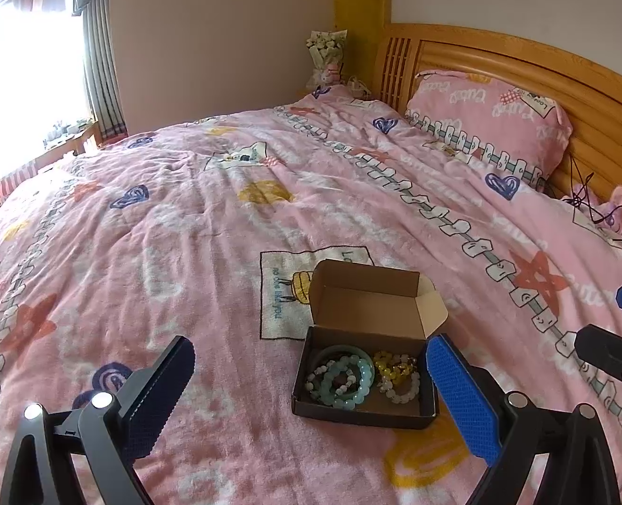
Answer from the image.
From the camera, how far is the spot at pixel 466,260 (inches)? approximately 18.3 in
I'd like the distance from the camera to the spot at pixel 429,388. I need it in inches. approximately 10.7 in
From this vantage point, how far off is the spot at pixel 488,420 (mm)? approximately 60 mm
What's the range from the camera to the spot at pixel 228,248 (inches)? approximately 19.2 in
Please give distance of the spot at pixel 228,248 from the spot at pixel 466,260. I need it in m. approximately 0.420 m
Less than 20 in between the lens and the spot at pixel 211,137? no
